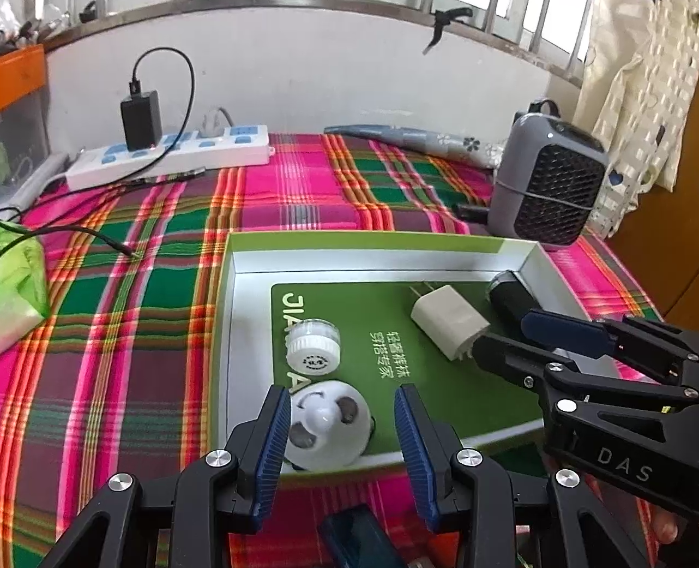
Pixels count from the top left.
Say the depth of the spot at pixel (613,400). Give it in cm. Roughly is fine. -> 9 cm.
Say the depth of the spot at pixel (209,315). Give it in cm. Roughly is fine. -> 19 cm.
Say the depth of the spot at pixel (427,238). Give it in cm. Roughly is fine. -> 23 cm.
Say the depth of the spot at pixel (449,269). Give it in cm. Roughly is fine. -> 25 cm.
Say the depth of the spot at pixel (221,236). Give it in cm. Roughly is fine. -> 25 cm.
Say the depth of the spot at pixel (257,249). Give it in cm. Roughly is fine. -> 21 cm.
